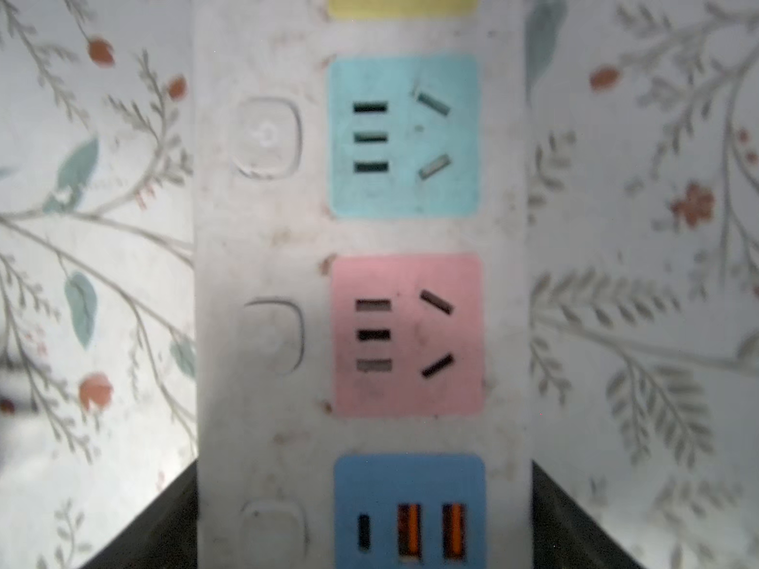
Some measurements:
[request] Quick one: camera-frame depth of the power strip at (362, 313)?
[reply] 71 mm
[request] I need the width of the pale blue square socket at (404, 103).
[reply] 33 mm
